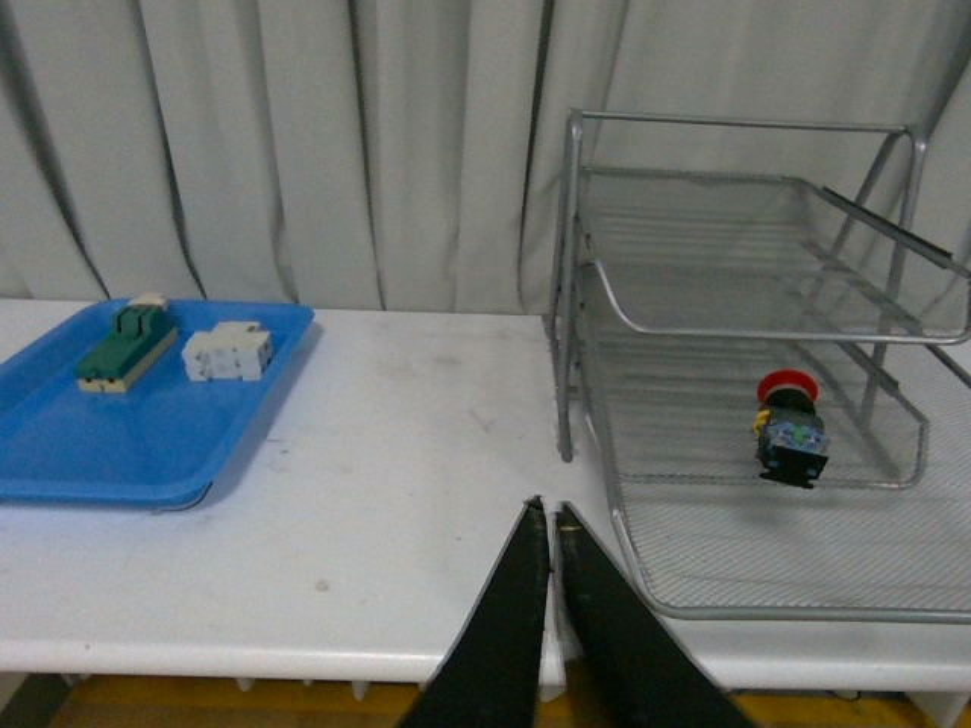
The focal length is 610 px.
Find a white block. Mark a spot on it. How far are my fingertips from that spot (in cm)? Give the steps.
Where the fingertips would meet: at (538, 501), depth ≈ 10.2 cm
White block: at (228, 351), depth ≈ 58.2 cm
Ahead = object depth - fingertip depth = 58.2 - 10.2 = 48.0 cm
Right of the fingertips ≈ -25.7 cm
Down from the fingertips ≈ -4.3 cm
Straight-line distance = √(ahead² + right² + down²) = √(48.0² + (-25.7)² + (-4.3)²) = 54.6 cm
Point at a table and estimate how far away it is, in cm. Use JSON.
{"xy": [410, 502], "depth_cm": 46.7}
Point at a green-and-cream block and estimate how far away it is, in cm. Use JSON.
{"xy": [128, 345], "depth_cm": 60.8}
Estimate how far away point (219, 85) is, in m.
0.588
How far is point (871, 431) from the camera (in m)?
0.532
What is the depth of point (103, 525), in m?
0.436
